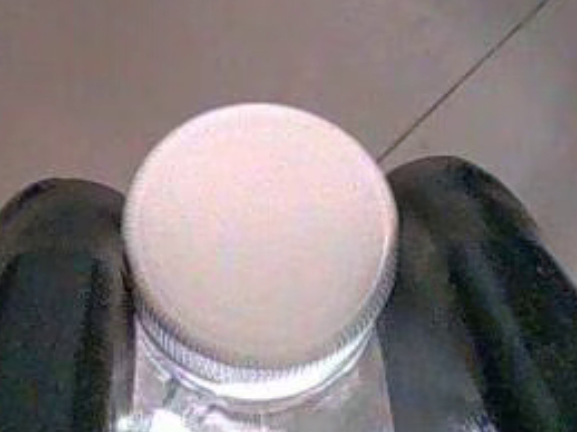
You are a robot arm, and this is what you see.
Side to side, the width of the white cap at pixel column 261, row 214 is about 1 in.
The range from the camera to the white cap at pixel column 261, row 214 is 3 in.
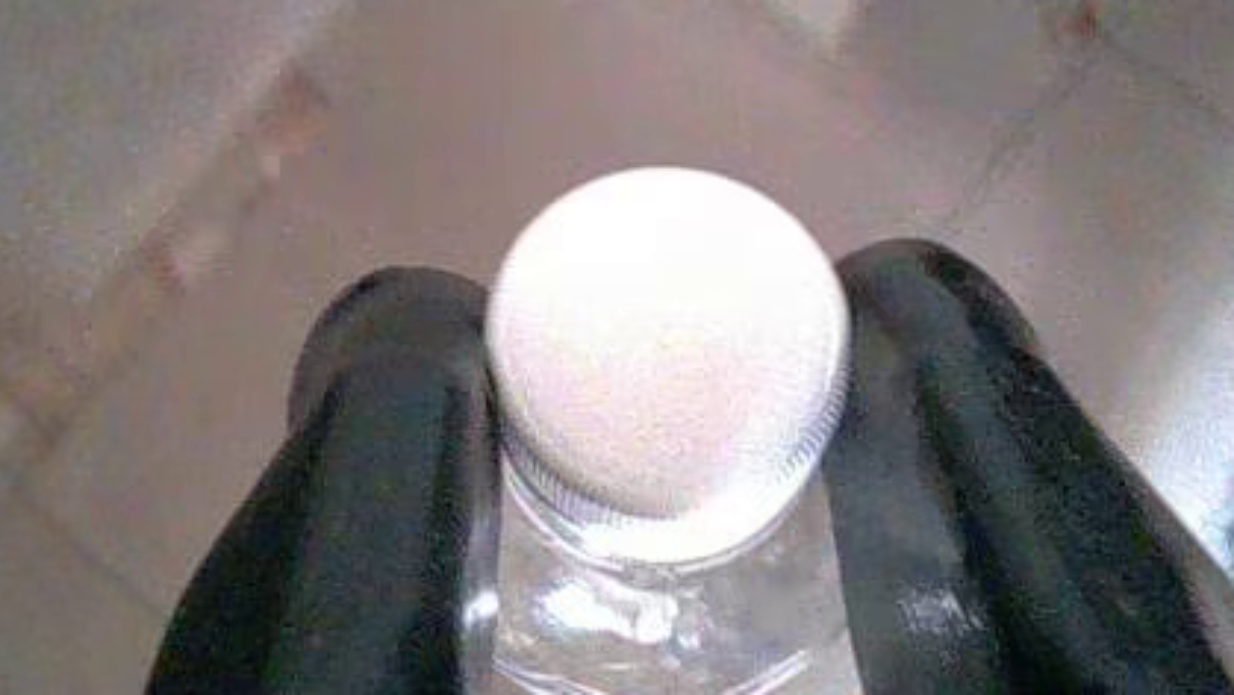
The range from the camera to the white cap at pixel column 670, row 316 is 3 in.
